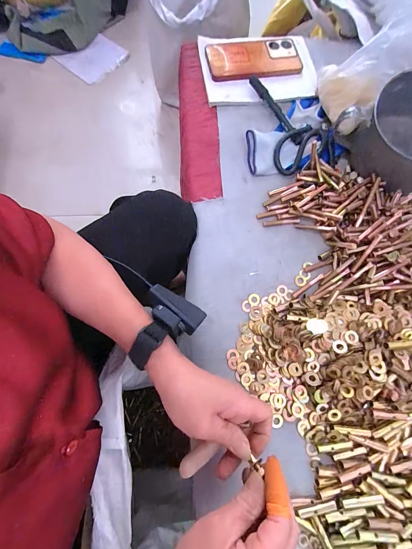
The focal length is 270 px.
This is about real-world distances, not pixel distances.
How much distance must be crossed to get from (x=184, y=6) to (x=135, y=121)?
340 mm

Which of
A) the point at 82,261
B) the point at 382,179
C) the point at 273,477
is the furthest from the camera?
the point at 382,179

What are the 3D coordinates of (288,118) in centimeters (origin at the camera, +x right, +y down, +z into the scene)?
(13.5, -25.5, 44.5)

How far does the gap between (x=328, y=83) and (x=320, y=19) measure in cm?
39.6

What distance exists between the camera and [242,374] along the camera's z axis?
13.87 inches

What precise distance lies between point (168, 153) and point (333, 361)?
0.87m

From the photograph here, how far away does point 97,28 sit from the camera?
91.2 cm

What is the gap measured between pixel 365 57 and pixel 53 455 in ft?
1.89

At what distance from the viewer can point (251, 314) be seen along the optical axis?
1.221 ft

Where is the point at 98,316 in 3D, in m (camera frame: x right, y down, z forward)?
(-0.120, 0.046, 0.305)

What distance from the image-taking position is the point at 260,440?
0.929 feet

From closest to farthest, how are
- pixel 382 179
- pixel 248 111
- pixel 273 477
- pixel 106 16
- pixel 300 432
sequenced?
pixel 273 477 < pixel 300 432 < pixel 382 179 < pixel 248 111 < pixel 106 16

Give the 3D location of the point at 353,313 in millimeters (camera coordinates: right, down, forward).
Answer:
(193, 52, 357)

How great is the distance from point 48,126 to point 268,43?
75.6 cm

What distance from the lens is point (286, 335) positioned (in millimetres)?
360

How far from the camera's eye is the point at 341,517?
0.994 feet

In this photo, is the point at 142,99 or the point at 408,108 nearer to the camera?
the point at 408,108

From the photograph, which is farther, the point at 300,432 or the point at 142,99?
the point at 142,99

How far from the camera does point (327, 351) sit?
1.124 ft

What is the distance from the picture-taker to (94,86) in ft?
2.95

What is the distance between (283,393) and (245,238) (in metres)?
0.21

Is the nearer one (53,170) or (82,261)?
(82,261)

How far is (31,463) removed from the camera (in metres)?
0.21
